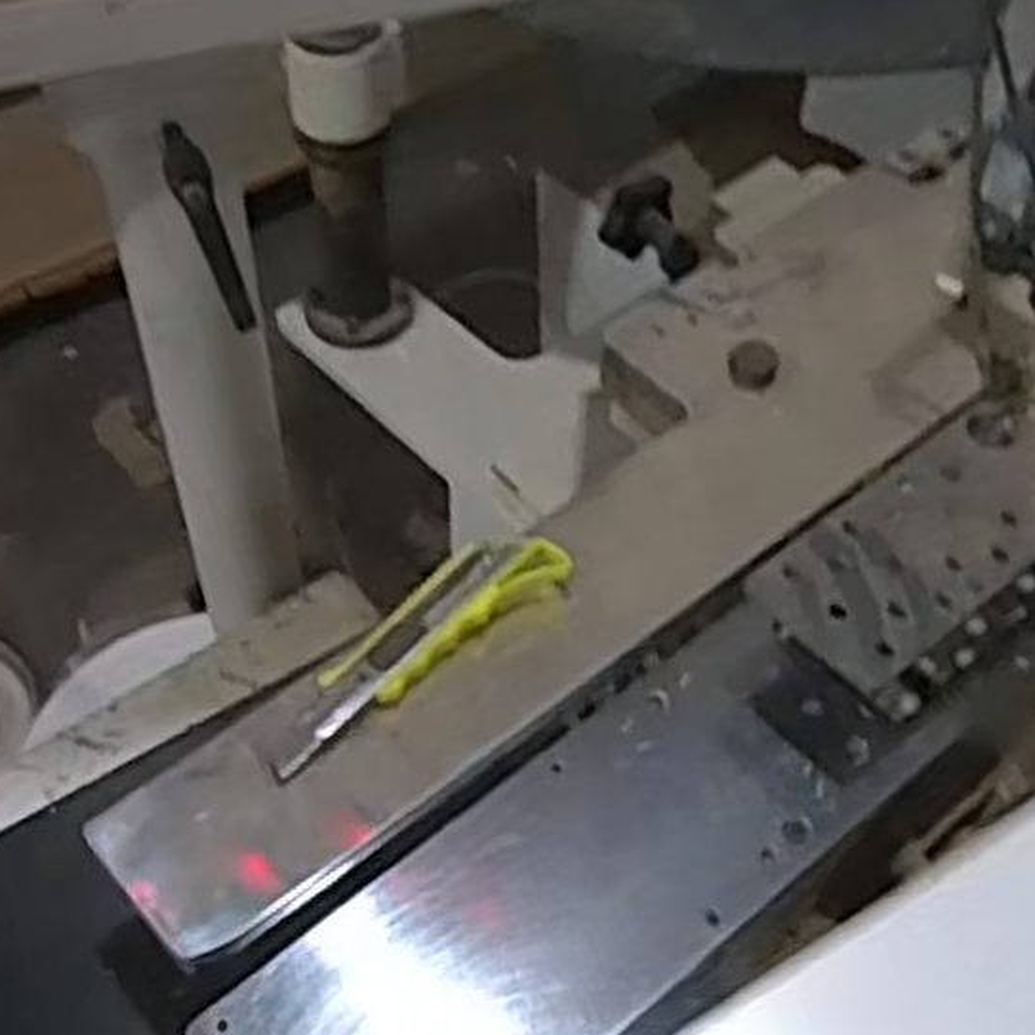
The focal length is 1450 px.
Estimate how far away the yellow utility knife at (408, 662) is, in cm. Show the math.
Edges: (275, 767), (572, 557)
True span parallel to the image plane ≈ 17.6 cm
Apparent span = √((572 - 275)² + (767 - 557)²) = 364 px
Distance from the camera = focal length × true span / apparent span = 1450 × 17.6 / 364 = 70.1 cm
